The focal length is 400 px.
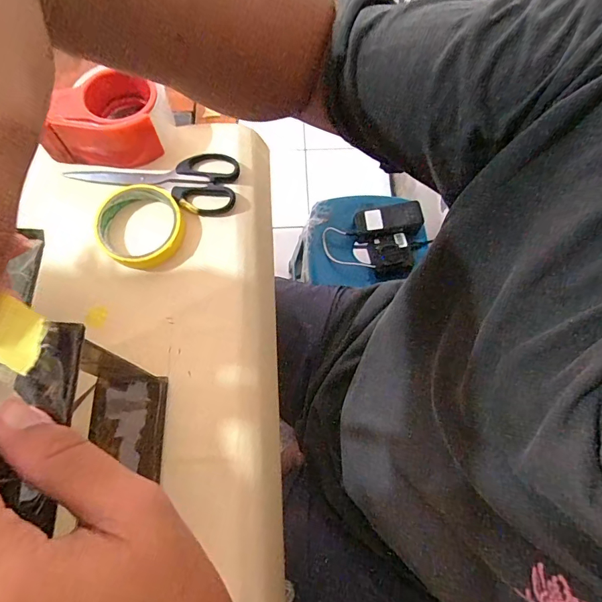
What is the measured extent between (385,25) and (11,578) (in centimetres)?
31.7

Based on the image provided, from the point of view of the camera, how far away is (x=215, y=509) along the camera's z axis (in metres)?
0.365

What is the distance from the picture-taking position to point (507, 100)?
0.219 meters

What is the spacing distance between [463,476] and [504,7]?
284 millimetres

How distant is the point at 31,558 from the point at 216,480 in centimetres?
27.6

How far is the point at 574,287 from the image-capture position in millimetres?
204

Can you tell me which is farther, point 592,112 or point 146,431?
point 146,431

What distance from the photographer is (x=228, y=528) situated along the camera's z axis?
14.30 inches

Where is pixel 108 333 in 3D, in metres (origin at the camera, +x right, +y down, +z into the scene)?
(-0.195, 0.033, 0.411)

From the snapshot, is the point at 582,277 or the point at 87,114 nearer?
the point at 582,277

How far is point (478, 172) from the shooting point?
25.1 centimetres

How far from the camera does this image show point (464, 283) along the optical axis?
28.5 centimetres

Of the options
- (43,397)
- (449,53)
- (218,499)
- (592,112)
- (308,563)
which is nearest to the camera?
(43,397)

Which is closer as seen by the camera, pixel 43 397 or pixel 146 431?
pixel 43 397

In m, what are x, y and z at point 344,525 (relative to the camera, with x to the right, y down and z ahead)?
(0.054, 0.278, 0.504)

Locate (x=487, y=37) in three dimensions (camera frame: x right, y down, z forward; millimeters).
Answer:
(102, -144, 218)

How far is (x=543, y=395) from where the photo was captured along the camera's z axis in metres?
0.216

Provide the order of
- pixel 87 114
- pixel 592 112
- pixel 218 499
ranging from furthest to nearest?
pixel 87 114, pixel 218 499, pixel 592 112

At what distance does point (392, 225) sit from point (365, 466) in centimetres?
49.5

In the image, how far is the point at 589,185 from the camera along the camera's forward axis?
19.5 cm

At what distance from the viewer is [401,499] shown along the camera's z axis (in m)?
0.359

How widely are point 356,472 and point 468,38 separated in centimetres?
39.5

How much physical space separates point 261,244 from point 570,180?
317 millimetres
